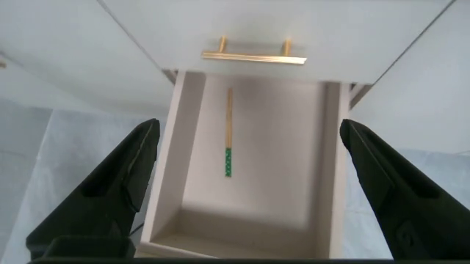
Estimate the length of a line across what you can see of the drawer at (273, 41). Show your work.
Physical size ≈ 38.6 cm
Edges: (137, 41), (411, 41)
Apparent size = 411 - 137 = 274 px
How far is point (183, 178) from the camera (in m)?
0.58
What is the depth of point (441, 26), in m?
0.27
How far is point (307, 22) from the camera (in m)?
0.29
